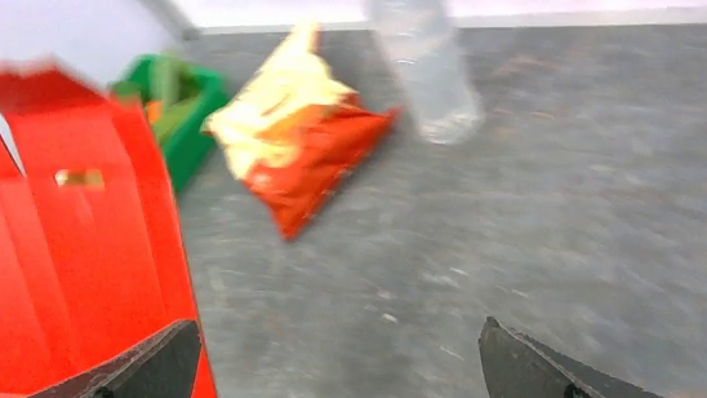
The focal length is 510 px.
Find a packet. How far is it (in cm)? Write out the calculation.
Position in the image: (297, 131)
Edge pixels: (244, 184), (343, 84)
Size in pixels = sqrt((343 - 244)^2 + (184 - 84)^2) = 141 px
True size: about 15.7 cm
Depth = focal length * true size / size in pixels = 510 * 15.7 / 141 = 56.8 cm
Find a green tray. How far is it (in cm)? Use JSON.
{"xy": [187, 147], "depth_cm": 68.3}
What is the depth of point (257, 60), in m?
0.761
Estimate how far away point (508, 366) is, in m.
0.126
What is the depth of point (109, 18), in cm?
82.7
